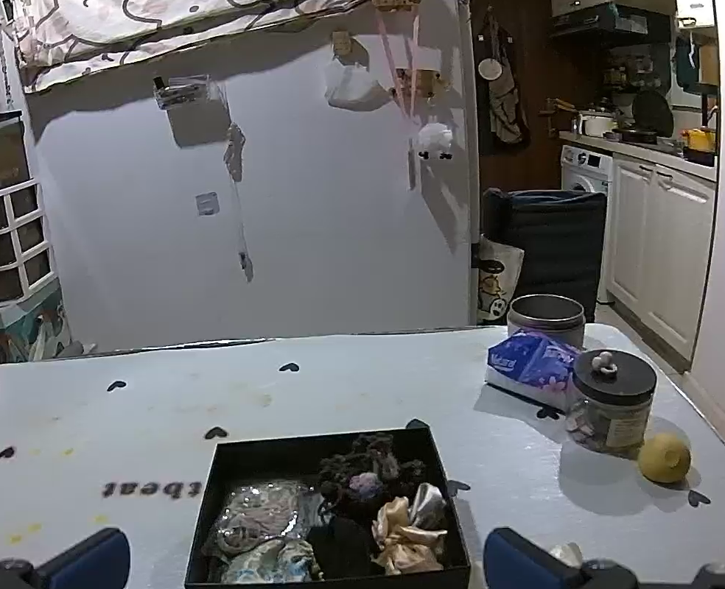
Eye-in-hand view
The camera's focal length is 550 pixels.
<question>how much deeper in the frame is the spot at pixel (673, 202) than the spot at pixel (347, 420)
(Unit: millimetres) Digits only.</question>
<answer>1465</answer>
<question>how much deeper in the frame is the spot at pixel (597, 113) than the spot at pixel (721, 97)
(Unit: millimetres) Digits only.</question>
<answer>1302</answer>
<question>how much deeper in the frame is the spot at pixel (278, 353) than the spot at pixel (641, 505)
(Unit: millimetres) Digits only.</question>
<answer>352</answer>
<question>Please report the distance between the lens and the spot at pixel (325, 414). (Unit: millimetres) Digits only.</question>
<answer>647</answer>
